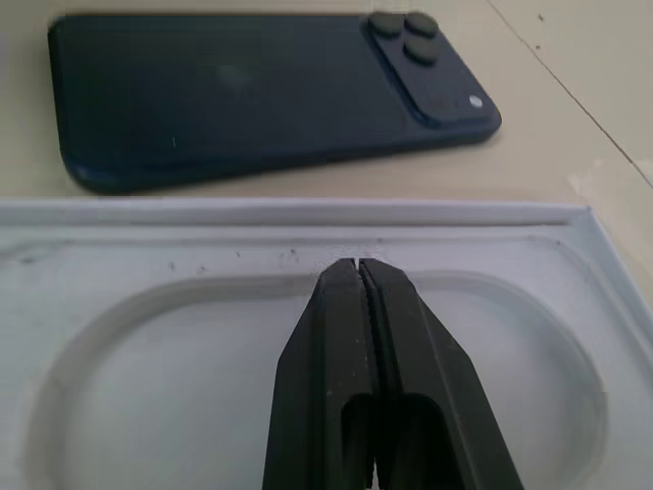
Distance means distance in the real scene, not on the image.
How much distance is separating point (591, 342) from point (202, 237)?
11.6 cm

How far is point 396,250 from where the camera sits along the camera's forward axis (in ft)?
0.39

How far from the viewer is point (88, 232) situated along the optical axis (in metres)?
0.10

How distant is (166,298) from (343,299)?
0.05m

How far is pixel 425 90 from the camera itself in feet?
0.55

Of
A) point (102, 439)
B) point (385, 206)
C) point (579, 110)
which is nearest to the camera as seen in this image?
point (102, 439)

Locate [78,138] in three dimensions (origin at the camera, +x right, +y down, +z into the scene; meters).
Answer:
(-0.073, -0.032, 0.120)

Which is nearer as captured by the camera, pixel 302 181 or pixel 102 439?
pixel 102 439

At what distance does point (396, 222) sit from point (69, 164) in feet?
0.32

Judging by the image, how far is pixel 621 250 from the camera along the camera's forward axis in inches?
6.27

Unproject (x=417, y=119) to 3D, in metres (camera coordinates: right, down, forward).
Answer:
(0.039, -0.050, 0.160)

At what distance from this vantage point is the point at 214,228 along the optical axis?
10.7cm

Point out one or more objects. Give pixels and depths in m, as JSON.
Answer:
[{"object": "slim navy-blue phone", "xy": [255, 96], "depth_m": 0.146}]

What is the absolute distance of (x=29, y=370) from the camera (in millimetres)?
83

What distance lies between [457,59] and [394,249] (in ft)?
0.39

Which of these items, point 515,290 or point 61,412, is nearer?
point 61,412

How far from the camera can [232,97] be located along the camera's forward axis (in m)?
0.14

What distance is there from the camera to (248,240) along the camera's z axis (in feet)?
0.35
